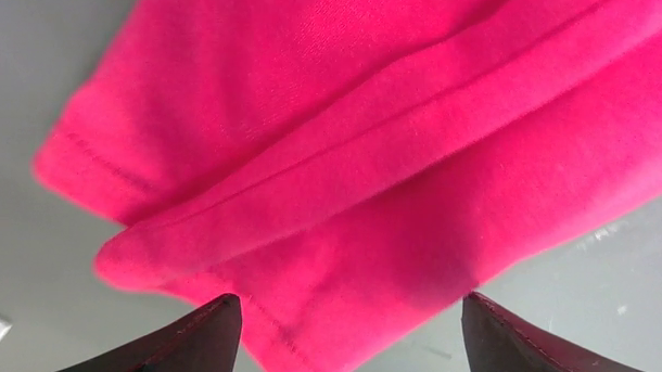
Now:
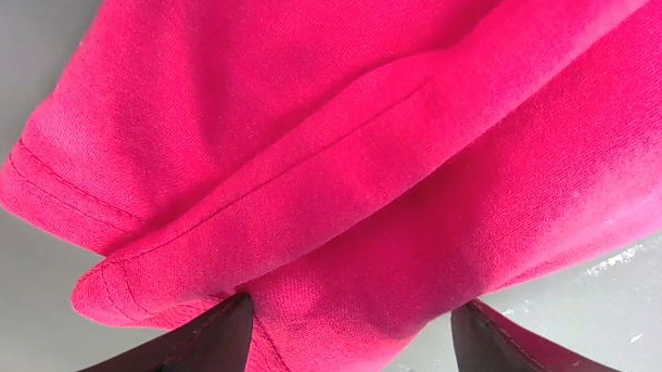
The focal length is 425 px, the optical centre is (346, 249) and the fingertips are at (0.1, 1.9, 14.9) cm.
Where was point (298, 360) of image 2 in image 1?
[306, 337]
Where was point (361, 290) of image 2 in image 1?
[369, 264]
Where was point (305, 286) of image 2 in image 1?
[315, 260]
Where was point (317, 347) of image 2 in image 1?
[325, 322]
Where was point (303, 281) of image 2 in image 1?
[313, 255]
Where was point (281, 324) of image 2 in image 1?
[291, 300]
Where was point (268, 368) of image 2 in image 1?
[275, 348]
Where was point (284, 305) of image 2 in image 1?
[294, 280]
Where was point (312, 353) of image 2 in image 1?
[320, 328]
